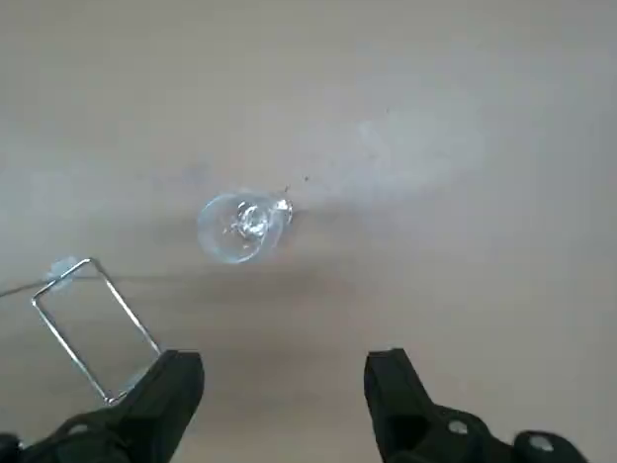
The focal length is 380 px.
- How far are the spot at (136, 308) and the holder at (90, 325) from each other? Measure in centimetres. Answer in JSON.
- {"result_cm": 7.9}
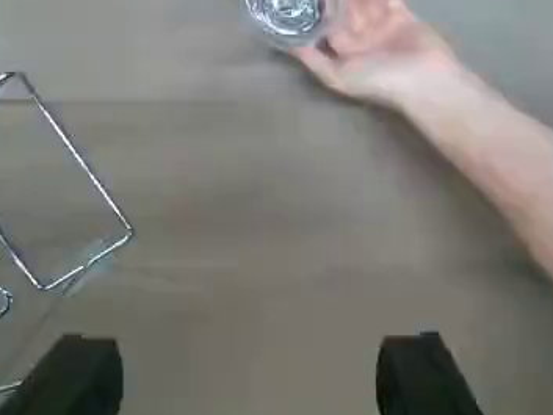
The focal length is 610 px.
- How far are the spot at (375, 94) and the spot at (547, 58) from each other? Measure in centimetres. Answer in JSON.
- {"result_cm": 20.7}
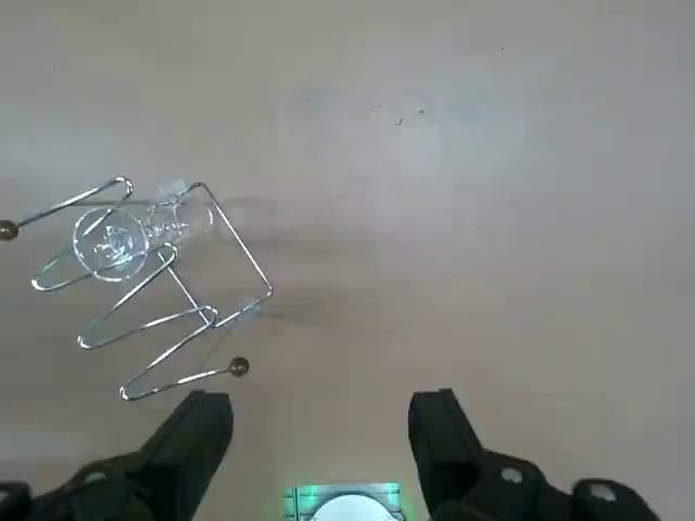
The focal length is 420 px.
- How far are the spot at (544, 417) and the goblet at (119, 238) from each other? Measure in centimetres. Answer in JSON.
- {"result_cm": 74.1}
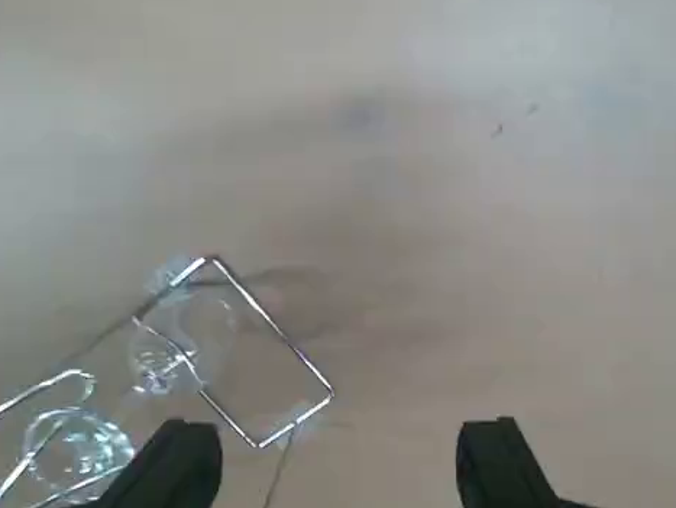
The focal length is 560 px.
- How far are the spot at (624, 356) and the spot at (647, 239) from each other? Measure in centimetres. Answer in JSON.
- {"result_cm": 12.3}
